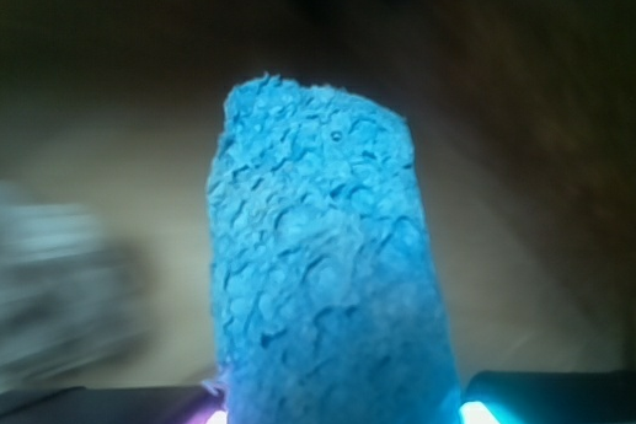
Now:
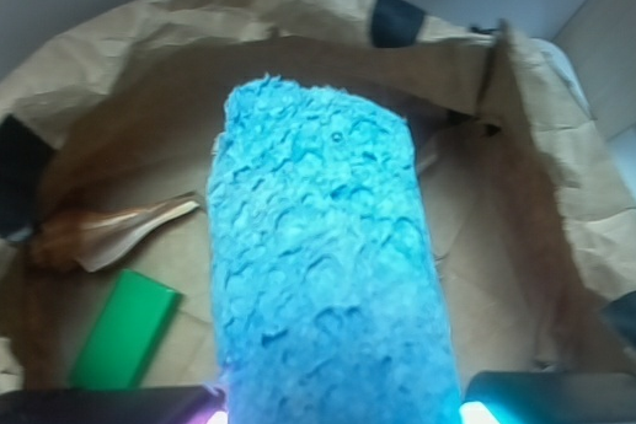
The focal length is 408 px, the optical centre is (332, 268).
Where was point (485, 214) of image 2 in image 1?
[462, 172]
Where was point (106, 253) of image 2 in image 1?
out of view
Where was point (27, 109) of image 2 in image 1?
out of view
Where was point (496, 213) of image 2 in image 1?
[483, 162]
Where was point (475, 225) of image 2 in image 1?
[451, 201]
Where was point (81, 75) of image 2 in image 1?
out of view
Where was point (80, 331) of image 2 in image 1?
out of view
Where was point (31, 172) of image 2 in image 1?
out of view
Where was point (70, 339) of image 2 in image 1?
out of view
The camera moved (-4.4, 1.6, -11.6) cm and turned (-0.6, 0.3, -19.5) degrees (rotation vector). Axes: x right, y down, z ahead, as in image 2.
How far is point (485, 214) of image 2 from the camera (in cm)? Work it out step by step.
In image 1: (462, 172)
Lens distortion: small
Without the rotation = (462, 172) rotated by (0.6, -0.3, 19.5) degrees = (485, 216)
Parallax in y = 216 − 214 = 2 px, too small to triangulate
Estimated depth ≈ 22.5 cm
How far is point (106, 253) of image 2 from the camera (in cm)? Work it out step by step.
In image 1: out of view, so can't triangulate
Estimated depth ≈ 20.0 cm
